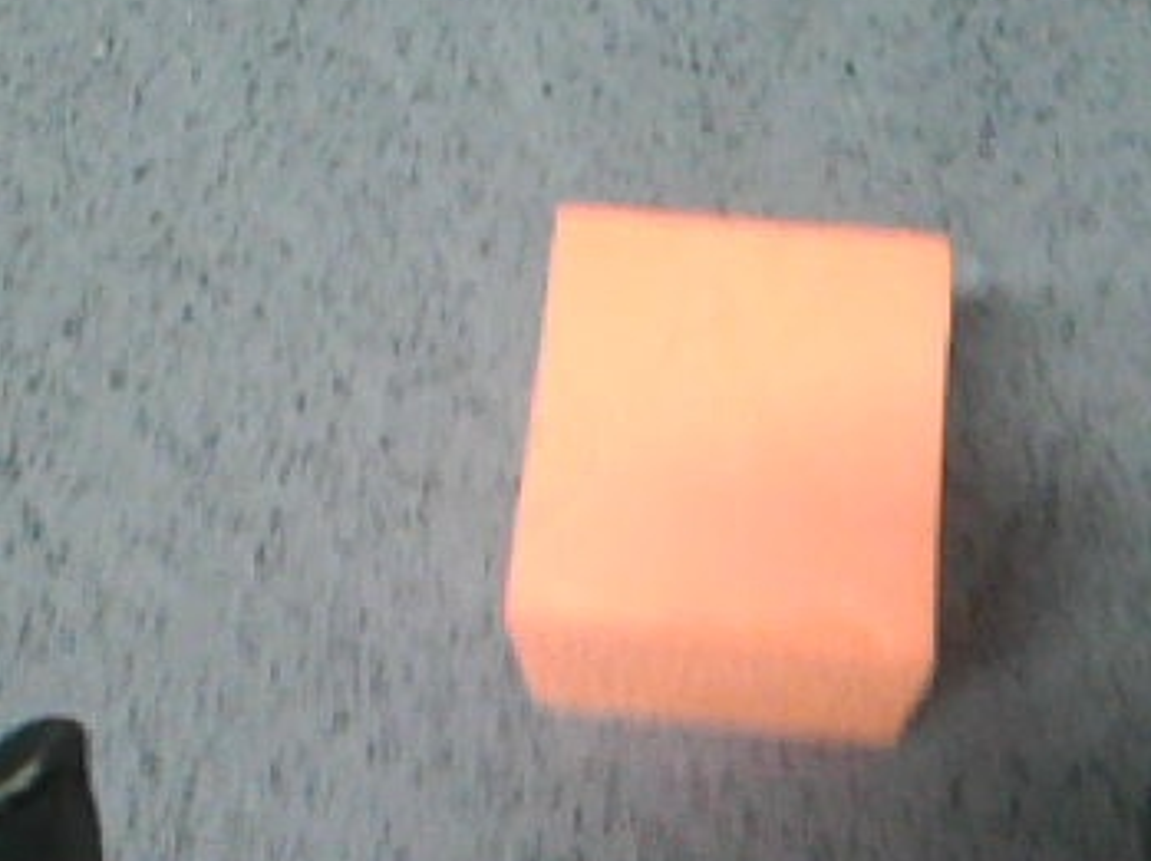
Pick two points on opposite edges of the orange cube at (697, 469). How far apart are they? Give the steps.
True span ≈ 5.8 cm
Opposite edges: (528, 455), (942, 491)
Span in the image = √((942 - 528)² + (491 - 455)²) = 416 px
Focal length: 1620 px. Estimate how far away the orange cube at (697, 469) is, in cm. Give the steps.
Distance = focal length × true span / span in the image = 1620 × 5.8 / 416 = 22.6 cm
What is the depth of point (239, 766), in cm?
27.4
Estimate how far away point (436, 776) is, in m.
0.272
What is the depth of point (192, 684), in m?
0.279
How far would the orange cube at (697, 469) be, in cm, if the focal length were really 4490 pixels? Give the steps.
Distance = focal length × true span / span in the image = 4490 × 5.8 / 416 = 62.6 cm
